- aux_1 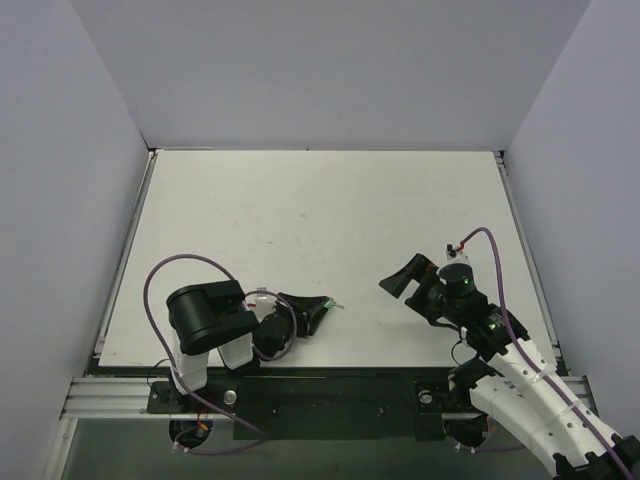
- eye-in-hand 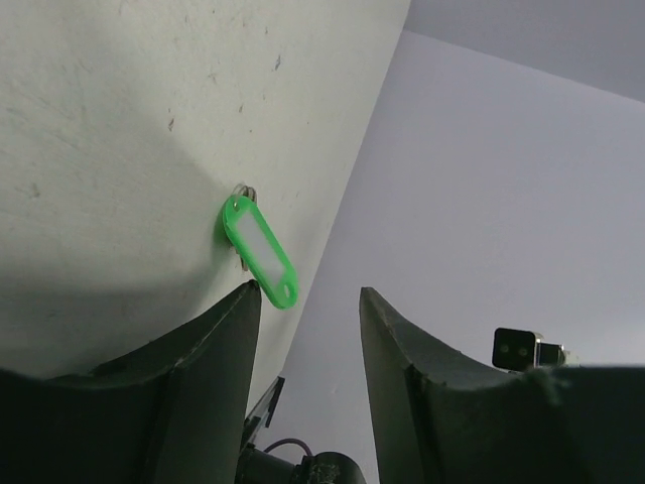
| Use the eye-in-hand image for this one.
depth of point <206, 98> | 9.9 centimetres |
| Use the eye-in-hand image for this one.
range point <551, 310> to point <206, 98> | 79.1 centimetres |
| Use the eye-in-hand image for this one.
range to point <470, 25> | 75.1 centimetres |
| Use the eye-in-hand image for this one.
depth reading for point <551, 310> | 72.6 centimetres |
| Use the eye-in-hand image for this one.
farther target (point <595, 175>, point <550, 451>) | Point <595, 175> |
